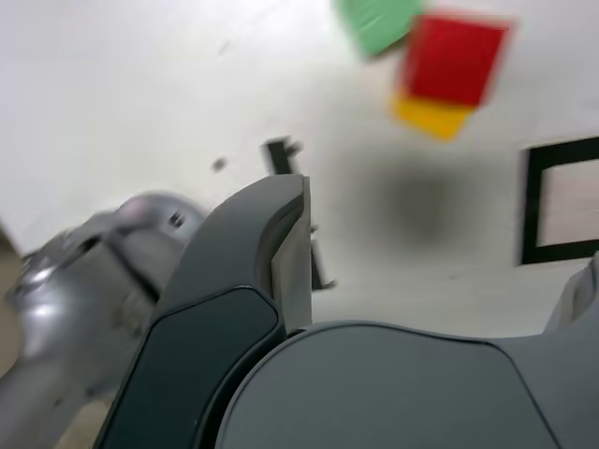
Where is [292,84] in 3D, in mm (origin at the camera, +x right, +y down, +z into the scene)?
(-3, -100, 259)

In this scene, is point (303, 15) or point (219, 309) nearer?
point (219, 309)

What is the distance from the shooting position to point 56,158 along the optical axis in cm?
31.3

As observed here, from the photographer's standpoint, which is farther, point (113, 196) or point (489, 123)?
point (113, 196)

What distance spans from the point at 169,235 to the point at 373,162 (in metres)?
0.178

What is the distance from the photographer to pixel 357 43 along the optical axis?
0.240 metres

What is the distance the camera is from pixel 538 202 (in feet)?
0.914

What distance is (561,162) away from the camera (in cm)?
26.2

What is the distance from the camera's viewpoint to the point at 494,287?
1.049 ft

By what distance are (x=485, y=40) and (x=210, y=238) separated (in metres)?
0.183

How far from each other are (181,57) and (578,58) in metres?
0.264

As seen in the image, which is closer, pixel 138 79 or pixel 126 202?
pixel 138 79

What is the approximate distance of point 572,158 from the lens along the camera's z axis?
260 mm

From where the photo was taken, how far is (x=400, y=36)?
8.90 inches

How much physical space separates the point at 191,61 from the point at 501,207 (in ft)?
0.847

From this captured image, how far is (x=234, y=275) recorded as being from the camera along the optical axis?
0.257ft

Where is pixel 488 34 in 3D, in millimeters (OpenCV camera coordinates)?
(98, -98, 186)

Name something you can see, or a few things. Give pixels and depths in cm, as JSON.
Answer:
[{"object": "red cube", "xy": [453, 58], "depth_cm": 19.5}]
